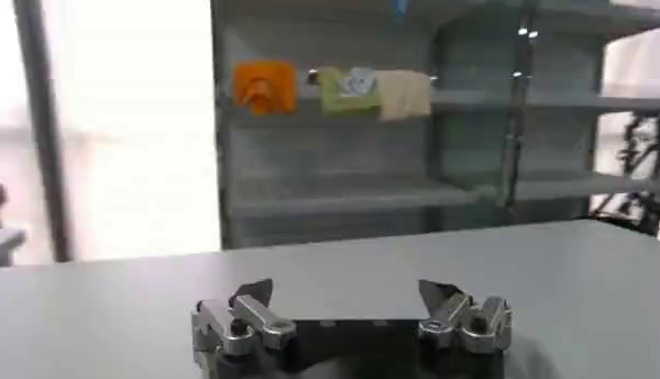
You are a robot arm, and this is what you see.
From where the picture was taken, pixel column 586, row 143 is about 192.6 centimeters away.
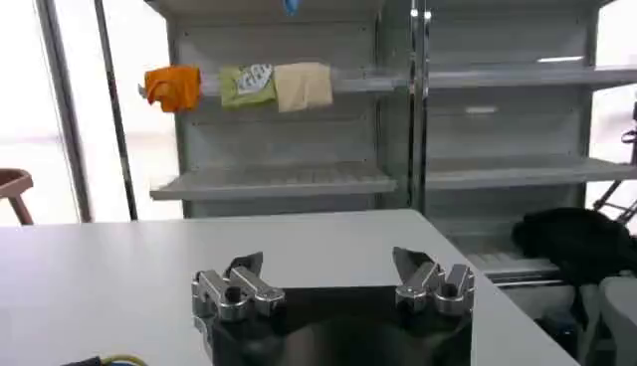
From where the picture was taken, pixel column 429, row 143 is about 153.5 centimeters away.
